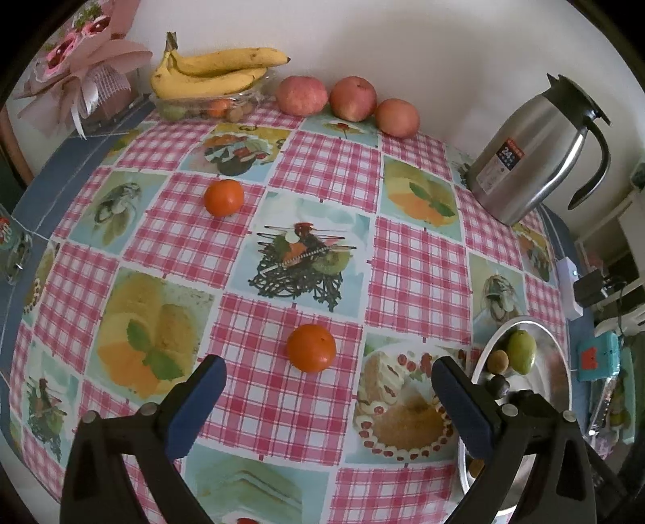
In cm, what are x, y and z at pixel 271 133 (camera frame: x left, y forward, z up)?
(7.4, 27.8, 19.9)

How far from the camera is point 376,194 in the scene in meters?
0.264

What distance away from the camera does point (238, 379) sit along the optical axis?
169 millimetres

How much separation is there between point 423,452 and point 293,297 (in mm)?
180

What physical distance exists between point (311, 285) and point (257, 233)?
7.1 cm

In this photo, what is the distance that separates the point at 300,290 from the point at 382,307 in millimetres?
73

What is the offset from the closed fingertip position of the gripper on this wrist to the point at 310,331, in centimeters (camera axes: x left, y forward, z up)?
(1.1, 3.6, 0.2)

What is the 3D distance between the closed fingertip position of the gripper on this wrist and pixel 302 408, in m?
0.073

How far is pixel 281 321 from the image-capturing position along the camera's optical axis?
0.193 meters

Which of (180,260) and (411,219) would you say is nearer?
(180,260)

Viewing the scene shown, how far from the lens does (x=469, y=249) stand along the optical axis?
10.41 inches

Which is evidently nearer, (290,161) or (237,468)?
(237,468)

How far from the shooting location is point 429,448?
6.69 inches

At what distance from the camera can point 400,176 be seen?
286 millimetres

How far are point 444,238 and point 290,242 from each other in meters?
0.174

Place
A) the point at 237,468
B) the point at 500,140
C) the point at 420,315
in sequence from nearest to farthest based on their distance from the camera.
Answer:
the point at 237,468
the point at 420,315
the point at 500,140

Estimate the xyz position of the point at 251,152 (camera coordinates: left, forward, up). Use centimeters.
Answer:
(9.0, 25.6, 15.7)

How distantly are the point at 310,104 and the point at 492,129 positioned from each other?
0.332 m

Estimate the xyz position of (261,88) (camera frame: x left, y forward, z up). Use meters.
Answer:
(0.094, 0.266, 0.284)

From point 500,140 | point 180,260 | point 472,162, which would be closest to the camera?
point 180,260

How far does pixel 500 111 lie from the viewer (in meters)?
0.276

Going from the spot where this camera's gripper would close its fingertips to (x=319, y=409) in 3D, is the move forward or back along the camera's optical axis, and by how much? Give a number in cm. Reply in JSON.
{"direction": "forward", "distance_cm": 4.1}

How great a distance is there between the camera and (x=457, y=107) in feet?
0.990

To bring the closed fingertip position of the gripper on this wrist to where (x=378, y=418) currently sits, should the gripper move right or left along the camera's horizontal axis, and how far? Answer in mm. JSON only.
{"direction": "right", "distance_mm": 42}

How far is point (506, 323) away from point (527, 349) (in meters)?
0.044

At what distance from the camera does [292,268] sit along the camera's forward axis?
8.35 inches

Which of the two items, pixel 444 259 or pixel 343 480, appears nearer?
pixel 343 480
